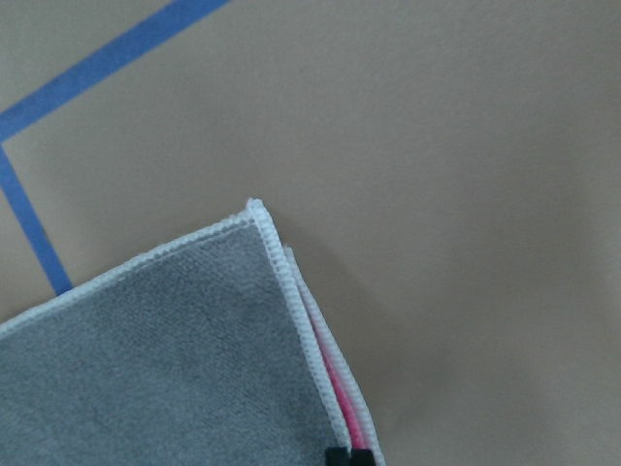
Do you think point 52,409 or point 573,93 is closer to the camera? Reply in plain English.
Going with point 573,93.
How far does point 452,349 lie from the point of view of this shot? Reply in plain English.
Around 16.2cm.
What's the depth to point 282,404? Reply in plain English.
Roughly 17.5cm.
